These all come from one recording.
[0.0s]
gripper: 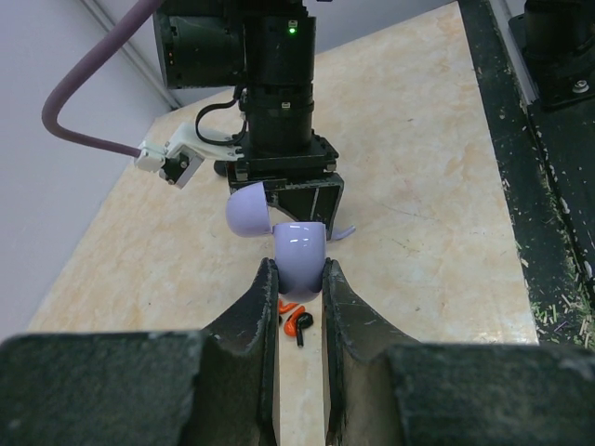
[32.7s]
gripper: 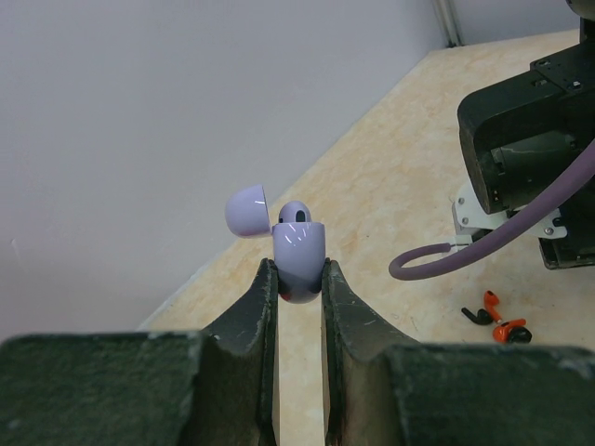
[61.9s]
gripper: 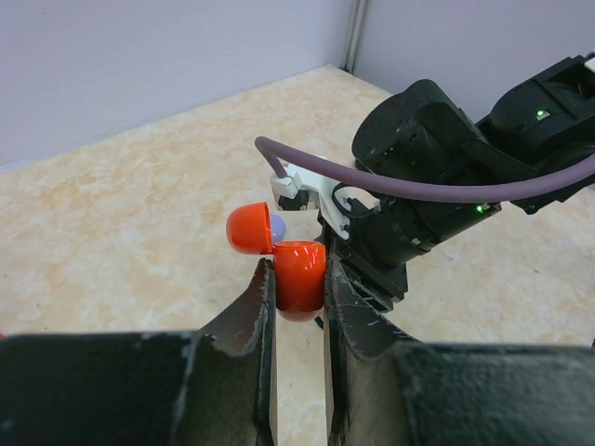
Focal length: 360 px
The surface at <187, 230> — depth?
Depth: 47.0 centimetres.

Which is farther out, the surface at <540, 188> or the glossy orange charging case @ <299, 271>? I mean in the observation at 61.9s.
The surface at <540, 188>, it's more distant.

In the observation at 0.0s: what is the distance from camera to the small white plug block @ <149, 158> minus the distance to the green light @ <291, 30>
That's about 4.0 centimetres.

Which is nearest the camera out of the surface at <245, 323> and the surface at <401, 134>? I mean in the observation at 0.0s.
Looks like the surface at <245, 323>.

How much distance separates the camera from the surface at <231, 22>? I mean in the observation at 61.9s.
Depth: 64.5 centimetres.

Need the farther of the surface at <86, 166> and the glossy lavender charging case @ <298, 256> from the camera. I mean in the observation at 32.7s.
Probably the surface at <86, 166>.

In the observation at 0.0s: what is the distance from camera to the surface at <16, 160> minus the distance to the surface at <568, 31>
Approximately 22.9 centimetres.

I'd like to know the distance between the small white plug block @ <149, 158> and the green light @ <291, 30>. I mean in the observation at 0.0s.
14.6 centimetres or so.

